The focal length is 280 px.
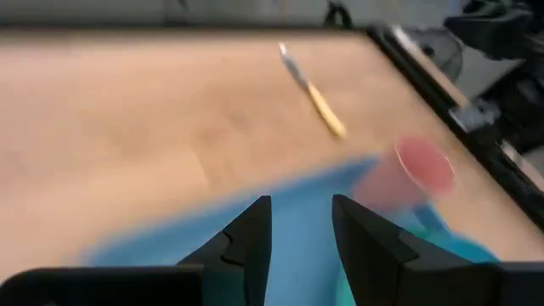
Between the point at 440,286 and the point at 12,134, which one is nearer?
the point at 440,286

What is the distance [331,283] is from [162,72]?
350 mm

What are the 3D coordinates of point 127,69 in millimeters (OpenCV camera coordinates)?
(-197, -116, 365)

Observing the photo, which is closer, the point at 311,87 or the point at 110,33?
the point at 110,33

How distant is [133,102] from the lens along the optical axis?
342 mm

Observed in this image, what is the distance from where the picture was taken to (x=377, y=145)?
469 millimetres

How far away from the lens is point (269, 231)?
0.090 meters

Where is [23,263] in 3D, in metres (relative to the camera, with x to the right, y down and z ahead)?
(-0.208, 0.089, 0.226)

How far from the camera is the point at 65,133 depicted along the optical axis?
0.292m

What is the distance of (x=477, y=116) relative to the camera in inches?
23.04

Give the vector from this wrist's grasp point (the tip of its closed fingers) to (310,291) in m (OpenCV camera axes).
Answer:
(0.029, 0.127, 0.185)

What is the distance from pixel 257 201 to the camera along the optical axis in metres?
0.100

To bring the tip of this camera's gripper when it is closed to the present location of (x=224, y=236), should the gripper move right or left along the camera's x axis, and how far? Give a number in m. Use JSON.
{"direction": "left", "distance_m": 0.023}

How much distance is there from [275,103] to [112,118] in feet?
0.741

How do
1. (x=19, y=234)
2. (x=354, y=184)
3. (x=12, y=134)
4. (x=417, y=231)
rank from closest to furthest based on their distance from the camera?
(x=19, y=234), (x=12, y=134), (x=417, y=231), (x=354, y=184)

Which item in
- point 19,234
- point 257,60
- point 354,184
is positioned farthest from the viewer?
point 257,60

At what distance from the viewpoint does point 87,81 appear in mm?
335

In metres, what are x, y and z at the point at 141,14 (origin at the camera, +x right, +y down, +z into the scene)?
(-0.201, -0.215, 0.413)

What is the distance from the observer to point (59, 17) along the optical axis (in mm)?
356

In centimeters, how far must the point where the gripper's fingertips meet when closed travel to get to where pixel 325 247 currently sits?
24.4

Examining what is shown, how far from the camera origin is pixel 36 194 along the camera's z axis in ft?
0.833

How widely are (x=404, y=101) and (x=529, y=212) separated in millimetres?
310

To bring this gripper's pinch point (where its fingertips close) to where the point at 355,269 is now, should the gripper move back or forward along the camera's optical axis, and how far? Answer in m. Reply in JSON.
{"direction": "back", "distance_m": 0.027}

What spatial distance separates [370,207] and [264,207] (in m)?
0.306

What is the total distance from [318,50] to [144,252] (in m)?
0.480

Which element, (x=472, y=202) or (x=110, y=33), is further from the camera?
(x=472, y=202)

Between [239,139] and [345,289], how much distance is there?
218 millimetres
